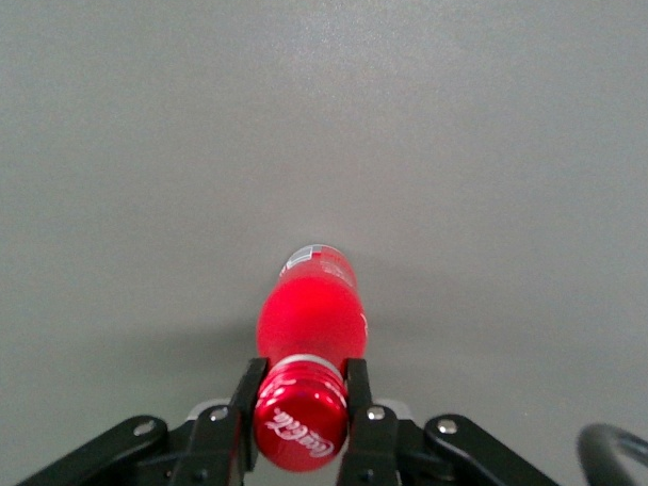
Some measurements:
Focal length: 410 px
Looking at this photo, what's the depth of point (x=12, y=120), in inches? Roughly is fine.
I'd estimate 11 inches.
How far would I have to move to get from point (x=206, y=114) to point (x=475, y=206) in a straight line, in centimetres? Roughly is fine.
Somewhere around 20 centimetres.
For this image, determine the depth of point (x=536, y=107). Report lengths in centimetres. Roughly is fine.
Roughly 28 centimetres from the viewpoint.
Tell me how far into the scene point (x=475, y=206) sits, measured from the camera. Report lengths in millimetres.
Approximately 294 millimetres.
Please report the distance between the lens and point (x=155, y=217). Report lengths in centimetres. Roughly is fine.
I'd say 29 centimetres.
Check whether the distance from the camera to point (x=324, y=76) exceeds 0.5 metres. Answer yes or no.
no
